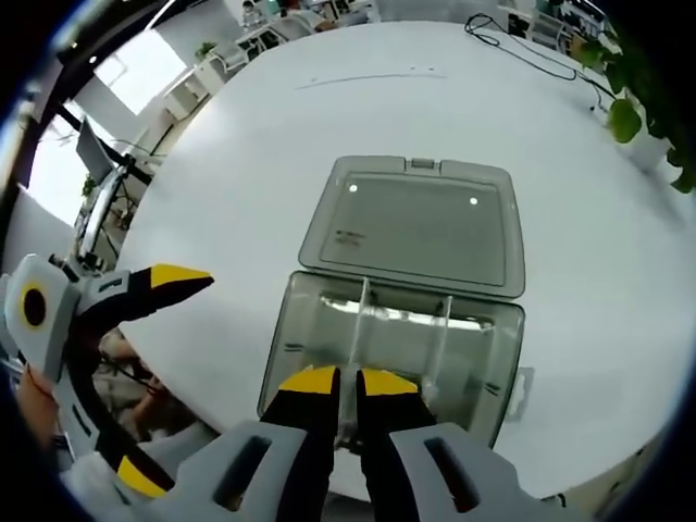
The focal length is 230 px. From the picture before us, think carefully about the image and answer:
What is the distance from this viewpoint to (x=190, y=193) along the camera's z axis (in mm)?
326

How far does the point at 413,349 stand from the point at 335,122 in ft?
0.96

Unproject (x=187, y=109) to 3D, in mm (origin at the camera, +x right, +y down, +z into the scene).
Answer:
(-3035, -2954, 2754)

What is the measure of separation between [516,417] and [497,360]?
0.05m

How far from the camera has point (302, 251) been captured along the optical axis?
6.63 inches

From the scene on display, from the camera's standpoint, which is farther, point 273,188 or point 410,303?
point 273,188

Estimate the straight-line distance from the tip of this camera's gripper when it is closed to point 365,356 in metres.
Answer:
0.04

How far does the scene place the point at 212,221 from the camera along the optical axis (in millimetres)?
275

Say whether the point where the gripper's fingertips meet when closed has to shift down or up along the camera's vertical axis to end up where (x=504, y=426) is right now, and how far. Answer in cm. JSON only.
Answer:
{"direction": "down", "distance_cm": 6.6}

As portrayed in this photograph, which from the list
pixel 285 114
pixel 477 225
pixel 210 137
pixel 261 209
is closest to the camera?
pixel 477 225

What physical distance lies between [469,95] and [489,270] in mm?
285

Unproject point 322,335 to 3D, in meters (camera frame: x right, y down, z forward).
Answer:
(-0.022, 0.057, 0.182)

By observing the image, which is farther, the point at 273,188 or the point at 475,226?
the point at 273,188

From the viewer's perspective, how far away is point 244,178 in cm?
28.4

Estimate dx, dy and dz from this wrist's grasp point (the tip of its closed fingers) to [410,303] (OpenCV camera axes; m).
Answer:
(0.040, -0.035, 0.034)

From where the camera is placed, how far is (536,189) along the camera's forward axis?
16.9 centimetres

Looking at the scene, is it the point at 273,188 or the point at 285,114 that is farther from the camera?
the point at 285,114

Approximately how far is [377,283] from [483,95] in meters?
0.34

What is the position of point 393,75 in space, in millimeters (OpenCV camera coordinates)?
(77, -330, 292)

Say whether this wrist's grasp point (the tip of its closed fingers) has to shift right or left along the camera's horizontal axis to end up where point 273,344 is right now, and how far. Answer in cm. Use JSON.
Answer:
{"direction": "left", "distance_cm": 5.5}

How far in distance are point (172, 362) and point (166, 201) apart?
12.87 inches

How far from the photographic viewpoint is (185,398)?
0.20 metres

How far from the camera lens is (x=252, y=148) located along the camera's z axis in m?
0.31

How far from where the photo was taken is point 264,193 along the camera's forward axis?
0.26 meters

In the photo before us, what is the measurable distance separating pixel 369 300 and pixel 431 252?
5.8cm

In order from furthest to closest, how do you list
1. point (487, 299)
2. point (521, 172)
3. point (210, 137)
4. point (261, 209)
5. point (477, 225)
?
point (210, 137)
point (261, 209)
point (521, 172)
point (477, 225)
point (487, 299)

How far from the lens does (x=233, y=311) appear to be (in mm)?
217
